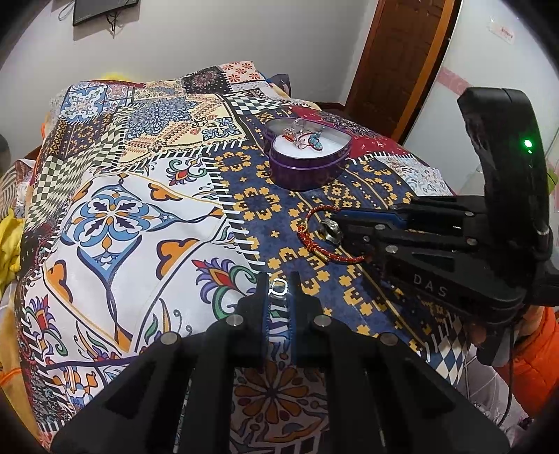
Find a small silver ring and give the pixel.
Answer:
(278, 288)

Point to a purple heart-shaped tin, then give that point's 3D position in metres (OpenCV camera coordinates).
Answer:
(307,164), at (0.024, -0.053, 0.181)

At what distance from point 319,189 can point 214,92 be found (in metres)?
0.570

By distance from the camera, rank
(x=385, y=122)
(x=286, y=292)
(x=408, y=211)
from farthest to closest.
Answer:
(x=385, y=122), (x=408, y=211), (x=286, y=292)

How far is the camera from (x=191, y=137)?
9.61 inches

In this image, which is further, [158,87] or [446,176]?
[446,176]

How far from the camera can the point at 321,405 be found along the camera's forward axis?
0.072m

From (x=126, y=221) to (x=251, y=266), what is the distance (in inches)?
3.83

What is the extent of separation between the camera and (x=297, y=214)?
18.1 cm

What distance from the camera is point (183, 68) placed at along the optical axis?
0.977 metres

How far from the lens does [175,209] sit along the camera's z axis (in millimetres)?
169

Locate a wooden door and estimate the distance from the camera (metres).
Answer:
(398, 59), 1.178 metres

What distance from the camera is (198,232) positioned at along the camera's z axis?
0.154m

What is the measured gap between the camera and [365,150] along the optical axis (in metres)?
0.261

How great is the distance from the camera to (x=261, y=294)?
0.328 ft

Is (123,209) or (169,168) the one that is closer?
(123,209)

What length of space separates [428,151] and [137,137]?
1254 millimetres

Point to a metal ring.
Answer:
(330, 230)

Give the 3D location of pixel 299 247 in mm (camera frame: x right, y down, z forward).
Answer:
(15, 17, 160)

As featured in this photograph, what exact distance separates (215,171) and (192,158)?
0.134 feet

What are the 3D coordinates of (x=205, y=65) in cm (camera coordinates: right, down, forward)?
(-48.2, -103.3, 104.5)
